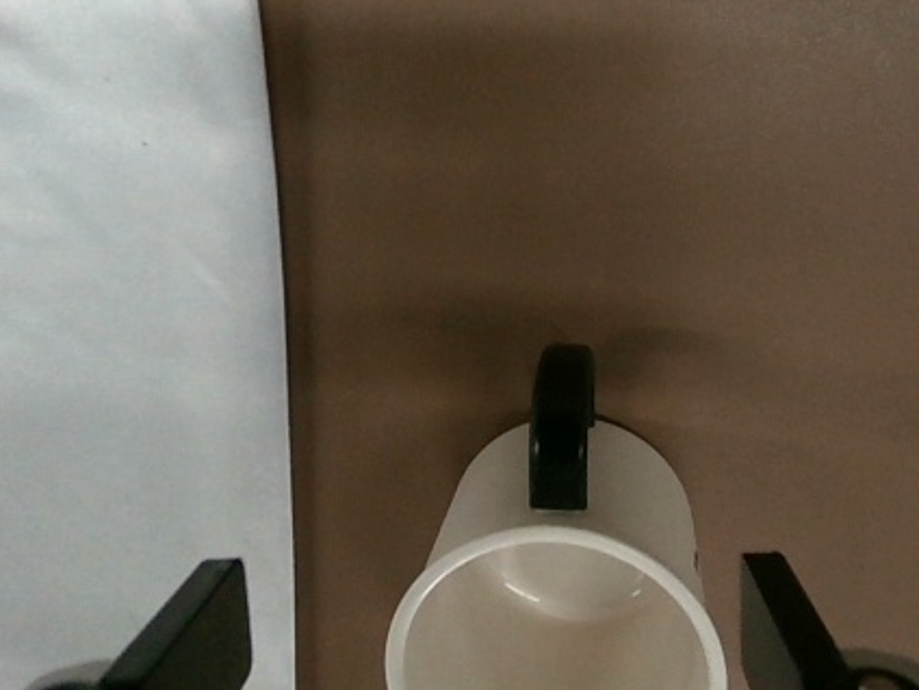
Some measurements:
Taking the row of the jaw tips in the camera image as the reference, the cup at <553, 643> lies below it.
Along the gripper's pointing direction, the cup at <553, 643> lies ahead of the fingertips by 5 inches.
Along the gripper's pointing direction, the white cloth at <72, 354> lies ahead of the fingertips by 6 inches.
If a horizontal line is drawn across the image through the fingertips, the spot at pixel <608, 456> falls above it.
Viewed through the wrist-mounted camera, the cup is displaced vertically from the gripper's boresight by 4 inches down.
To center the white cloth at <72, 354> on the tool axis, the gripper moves 7 inches to the left and 0 inches up.
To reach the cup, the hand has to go right.
